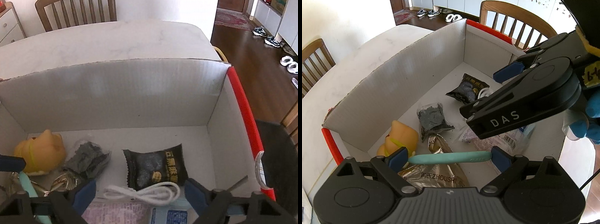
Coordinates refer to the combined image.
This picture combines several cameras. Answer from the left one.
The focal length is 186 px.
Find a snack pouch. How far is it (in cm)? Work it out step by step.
Pixel: (156, 165)
Opposite edges: (127, 170), (184, 164)
Apparent size = sqrt((184 - 127)^2 + (170 - 164)^2) = 57 px
Actual size ≈ 6.0 cm
Depth = focal length * actual size / apparent size = 186 * 6.0 / 57 = 19.6 cm
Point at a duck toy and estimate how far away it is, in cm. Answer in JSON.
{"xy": [42, 152], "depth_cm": 18.5}
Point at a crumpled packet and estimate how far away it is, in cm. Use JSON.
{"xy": [89, 157], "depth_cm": 20.1}
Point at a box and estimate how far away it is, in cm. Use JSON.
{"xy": [105, 92], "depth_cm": 19.0}
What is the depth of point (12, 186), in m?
0.176
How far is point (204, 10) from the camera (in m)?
0.872
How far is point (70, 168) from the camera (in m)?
0.193
